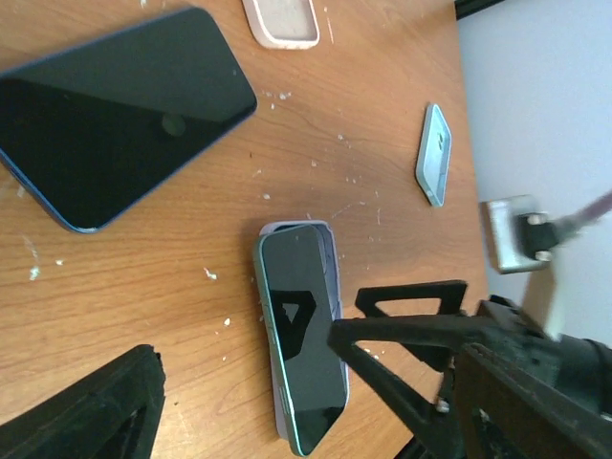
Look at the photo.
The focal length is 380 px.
Nudging the phone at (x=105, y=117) so it sits further from the image's vertical centre line means moving it which way, right or left? -> left
To get farther from the phone, which way should the gripper slide sideways in the camera's view, left or right? -> right
